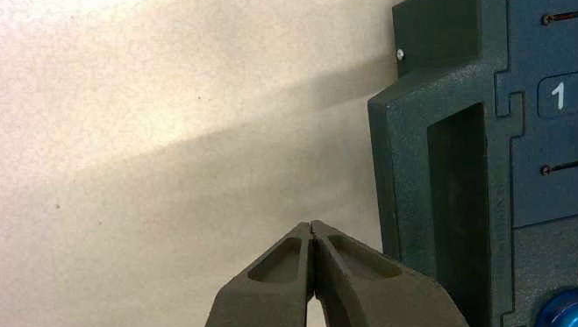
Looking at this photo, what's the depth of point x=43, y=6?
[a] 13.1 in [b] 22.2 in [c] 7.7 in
c
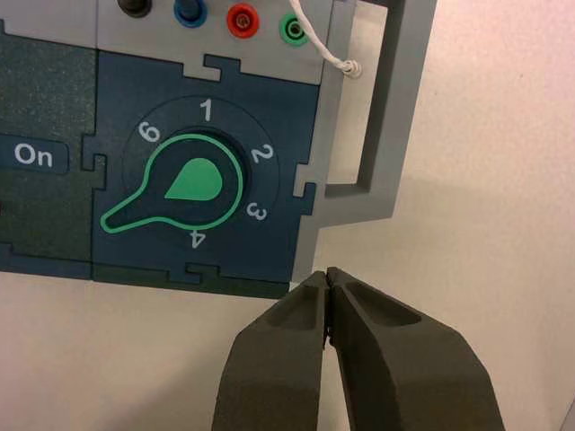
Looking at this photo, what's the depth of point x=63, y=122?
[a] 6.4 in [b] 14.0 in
a
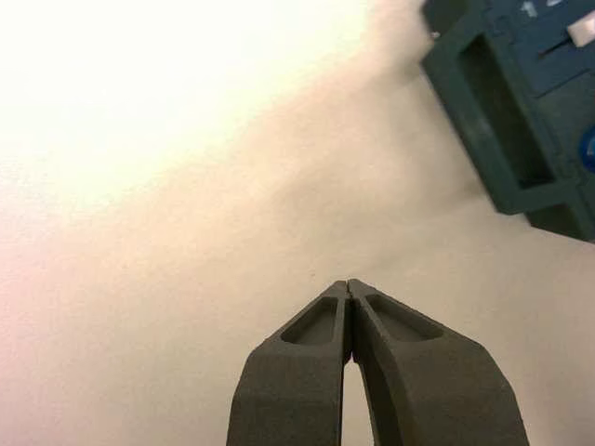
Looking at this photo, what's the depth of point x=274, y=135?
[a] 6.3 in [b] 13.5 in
b
